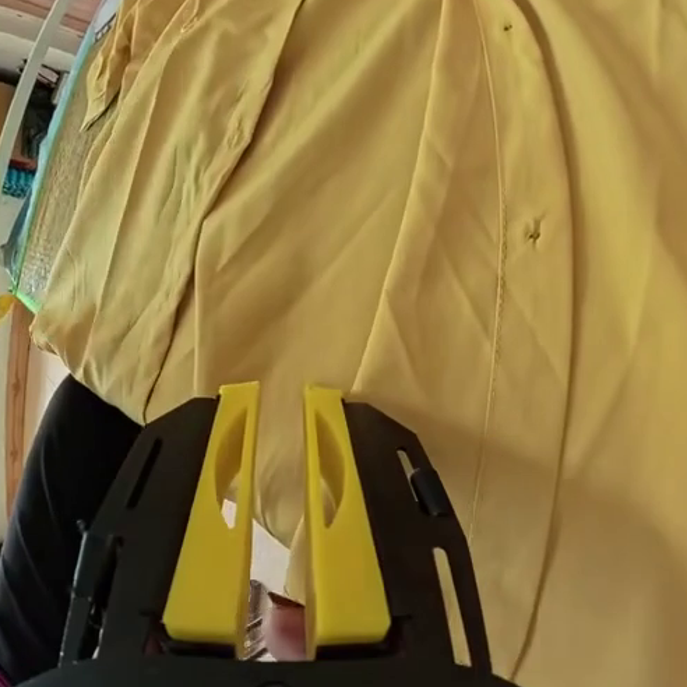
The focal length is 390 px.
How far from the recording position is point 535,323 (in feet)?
0.51

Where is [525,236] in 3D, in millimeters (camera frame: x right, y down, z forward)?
(79, -47, 161)

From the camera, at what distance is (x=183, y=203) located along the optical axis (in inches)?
11.76

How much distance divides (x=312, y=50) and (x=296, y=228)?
14.5 centimetres

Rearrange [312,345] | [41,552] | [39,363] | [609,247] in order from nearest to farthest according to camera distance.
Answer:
[609,247] < [312,345] < [41,552] < [39,363]

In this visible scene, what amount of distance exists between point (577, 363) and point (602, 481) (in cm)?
4.7

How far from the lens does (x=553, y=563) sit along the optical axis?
0.442 feet

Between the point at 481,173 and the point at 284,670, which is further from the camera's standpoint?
the point at 481,173

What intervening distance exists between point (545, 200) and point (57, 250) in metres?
0.65

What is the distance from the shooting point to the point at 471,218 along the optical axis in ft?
0.57

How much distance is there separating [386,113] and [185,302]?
0.635 ft

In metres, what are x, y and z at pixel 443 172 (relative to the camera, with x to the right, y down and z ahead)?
(0.049, -0.082, 0.180)

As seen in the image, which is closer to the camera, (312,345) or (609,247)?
(609,247)

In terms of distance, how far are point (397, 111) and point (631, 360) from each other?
172 mm

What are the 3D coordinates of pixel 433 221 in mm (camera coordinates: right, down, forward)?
(43, -57, 180)

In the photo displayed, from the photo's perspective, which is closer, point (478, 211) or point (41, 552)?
point (478, 211)

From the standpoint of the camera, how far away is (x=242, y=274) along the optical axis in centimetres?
23.8

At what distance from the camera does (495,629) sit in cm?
13.8

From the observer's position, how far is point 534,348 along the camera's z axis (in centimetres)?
15.4

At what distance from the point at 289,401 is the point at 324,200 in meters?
0.12

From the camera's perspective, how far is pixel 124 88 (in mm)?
408

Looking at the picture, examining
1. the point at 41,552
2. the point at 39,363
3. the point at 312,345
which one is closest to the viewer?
the point at 312,345

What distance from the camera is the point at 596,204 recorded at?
14.6 cm
